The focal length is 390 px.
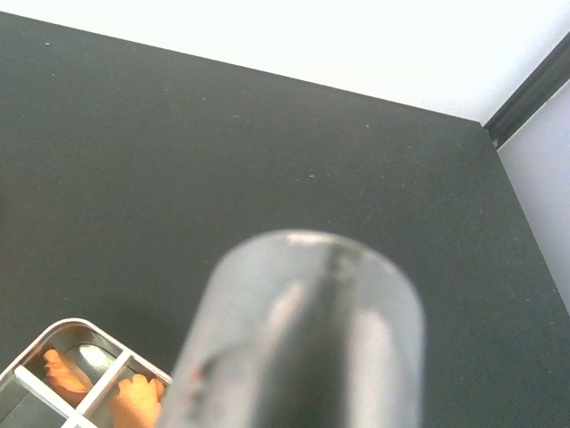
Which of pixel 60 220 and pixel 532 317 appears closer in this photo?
pixel 60 220

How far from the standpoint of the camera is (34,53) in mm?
431

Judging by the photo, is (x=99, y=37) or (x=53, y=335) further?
(x=99, y=37)

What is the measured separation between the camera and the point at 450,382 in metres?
0.34

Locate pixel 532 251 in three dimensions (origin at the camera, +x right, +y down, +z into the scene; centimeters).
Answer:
(28.2, 4.4, 46.8)

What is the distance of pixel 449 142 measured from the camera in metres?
0.56

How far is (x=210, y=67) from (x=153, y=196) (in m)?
0.23

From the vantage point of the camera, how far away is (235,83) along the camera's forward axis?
500 mm

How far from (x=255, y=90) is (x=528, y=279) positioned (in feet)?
1.26

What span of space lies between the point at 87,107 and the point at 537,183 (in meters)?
0.59

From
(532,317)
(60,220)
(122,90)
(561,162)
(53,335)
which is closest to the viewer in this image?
(53,335)

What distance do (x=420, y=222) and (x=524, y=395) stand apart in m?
0.18

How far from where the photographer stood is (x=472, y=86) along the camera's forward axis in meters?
0.60

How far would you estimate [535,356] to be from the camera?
0.38m

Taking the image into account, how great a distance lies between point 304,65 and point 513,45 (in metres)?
0.28

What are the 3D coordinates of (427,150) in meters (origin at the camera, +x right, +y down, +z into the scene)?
(0.186, -0.084, 0.529)

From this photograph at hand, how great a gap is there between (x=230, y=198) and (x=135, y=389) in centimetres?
20.4

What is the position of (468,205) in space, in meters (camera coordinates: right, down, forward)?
(0.218, -0.010, 0.484)

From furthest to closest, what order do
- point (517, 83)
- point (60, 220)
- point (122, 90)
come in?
point (517, 83)
point (122, 90)
point (60, 220)

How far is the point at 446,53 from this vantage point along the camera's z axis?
55.2 centimetres

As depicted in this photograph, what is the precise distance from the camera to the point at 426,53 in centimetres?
55.3

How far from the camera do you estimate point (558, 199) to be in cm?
52.8

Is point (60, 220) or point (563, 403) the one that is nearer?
point (60, 220)
